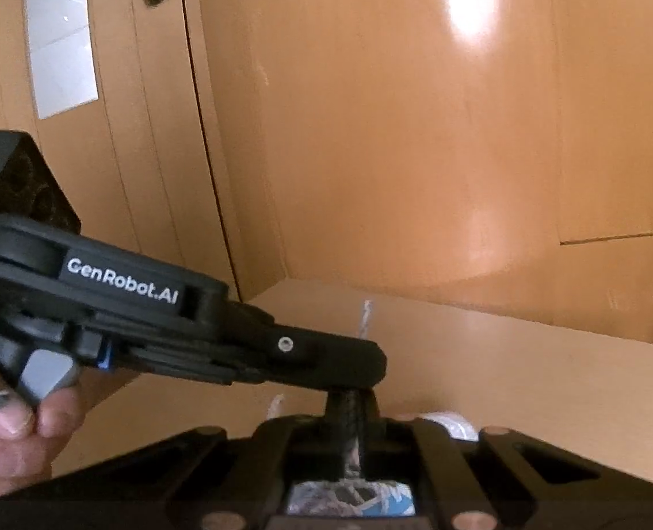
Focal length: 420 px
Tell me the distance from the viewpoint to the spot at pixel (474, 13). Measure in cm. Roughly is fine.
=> 44 centimetres
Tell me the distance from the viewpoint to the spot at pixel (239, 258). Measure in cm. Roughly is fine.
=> 113 centimetres
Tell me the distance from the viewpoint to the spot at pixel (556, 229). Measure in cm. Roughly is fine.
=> 54 centimetres
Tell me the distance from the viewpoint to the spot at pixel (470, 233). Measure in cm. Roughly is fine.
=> 55 centimetres
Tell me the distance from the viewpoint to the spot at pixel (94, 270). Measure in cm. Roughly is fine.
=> 11 centimetres
